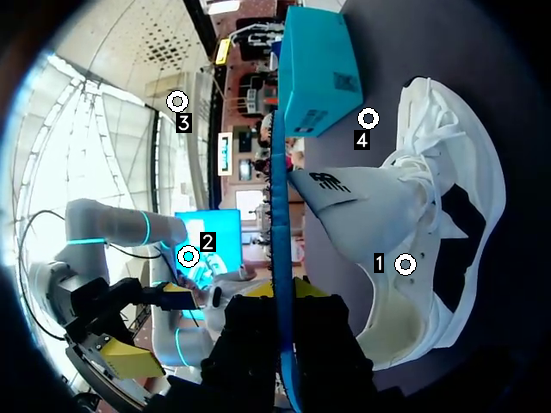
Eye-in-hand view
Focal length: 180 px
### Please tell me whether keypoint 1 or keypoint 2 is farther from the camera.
Farther: keypoint 2

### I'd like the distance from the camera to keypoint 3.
The camera is 4.3 metres from keypoint 3.

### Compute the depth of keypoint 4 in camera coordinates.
Close to 0.3 metres.

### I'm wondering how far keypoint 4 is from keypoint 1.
I'd say 0.3 metres.

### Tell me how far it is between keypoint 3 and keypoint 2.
Approximately 5.7 metres.

